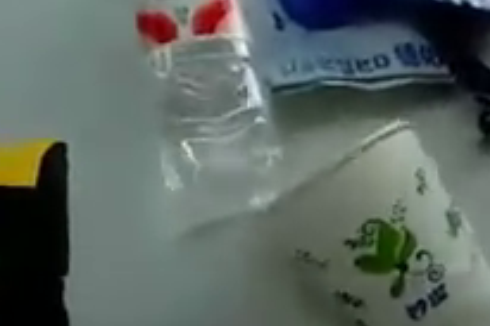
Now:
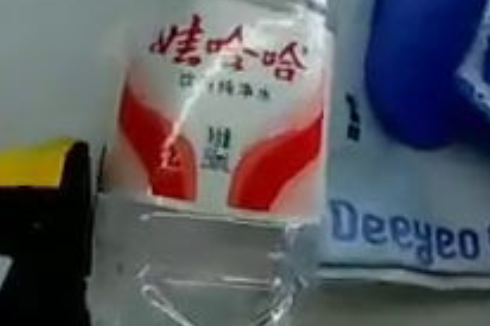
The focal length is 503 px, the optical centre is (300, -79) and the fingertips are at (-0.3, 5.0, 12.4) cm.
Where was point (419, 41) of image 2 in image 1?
out of view
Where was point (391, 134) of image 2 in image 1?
[307, 24]
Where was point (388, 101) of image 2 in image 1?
[298, 6]
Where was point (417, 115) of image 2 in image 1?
[317, 6]
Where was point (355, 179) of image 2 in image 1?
[289, 48]
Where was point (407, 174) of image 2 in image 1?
[326, 40]
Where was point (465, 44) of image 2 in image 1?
out of view
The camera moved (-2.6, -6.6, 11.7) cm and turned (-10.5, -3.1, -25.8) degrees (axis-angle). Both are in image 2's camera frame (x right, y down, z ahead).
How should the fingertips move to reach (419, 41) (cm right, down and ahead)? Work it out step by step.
Match in image 1: out of view, so can't triangulate
Depth by eye ≈ 17.2 cm
Right of the camera ≈ 4.3 cm
Down from the camera ≈ 4.3 cm
Offset = (right, down, depth) − fingertips = (4.3, 4.3, 17.2) − (-0.3, 5.0, 12.4) = (4.6, -0.7, 4.8) cm
Would closing now pinch that exact spot? no
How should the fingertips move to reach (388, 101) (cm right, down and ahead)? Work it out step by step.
Match in image 1: (298, 6)
Lens distortion: large, but it mostly cancels out here
Without the rotation = (298, 6) rotated by (10.5, 3.1, 25.8) degrees = (308, -87)
Disparity in y = -87 − 101 = -188 px
Pixels from centre = -87 − (-79) = -8 px
Depth = (focal length × move down − pixels from centre × move ahead) ÷ disparity = (503 × (-6.6) − (-8) × 11.7) ÷ (-188) = (-3319.8 − (-93.6)) ÷ (-188) = -3226.2 ÷ (-188) = 17.2 cm
Right of the camera ≈ 3.2 cm
Down from the camera ≈ 6.5 cm
Offset = (right, down, depth) − fingertips = (3.2, 6.5, 17.2) − (-0.3, 5.0, 12.4) = (3.5, 1.5, 4.8) cm
Would closing now pinch that exact spot? no
